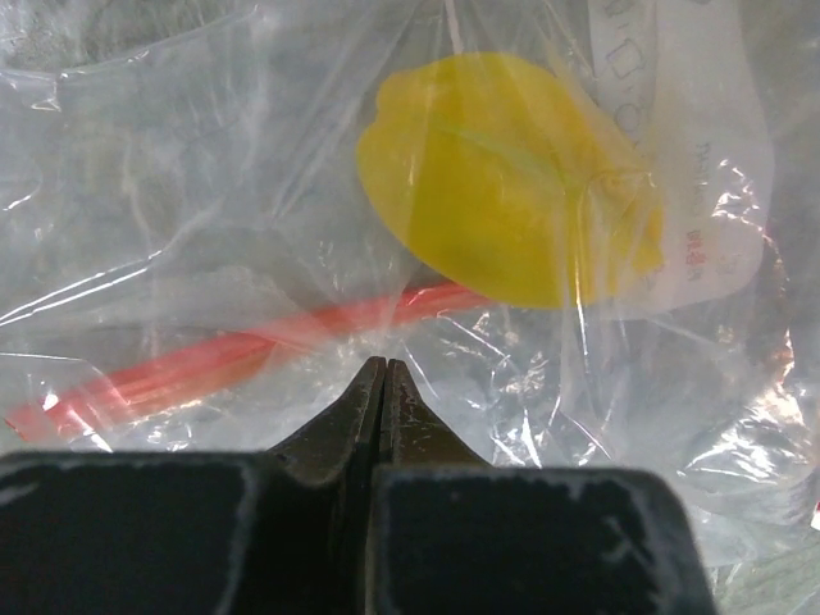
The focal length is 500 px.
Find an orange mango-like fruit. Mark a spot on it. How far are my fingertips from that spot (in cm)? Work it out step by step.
Where the fingertips would meet: at (412, 374), depth ≈ 14.9 cm
Orange mango-like fruit: at (496, 172), depth ≈ 15.2 cm
Ahead = object depth - fingertip depth = 15.2 - 14.9 = 0.3 cm
Right of the fingertips ≈ 2.5 cm
Down from the fingertips ≈ -6.1 cm
Distance = √(ahead² + right² + down²) = √(0.3² + 2.5² + (-6.1)²) = 6.6 cm
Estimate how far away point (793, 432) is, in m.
0.234
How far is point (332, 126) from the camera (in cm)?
15.5
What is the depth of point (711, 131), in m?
0.173
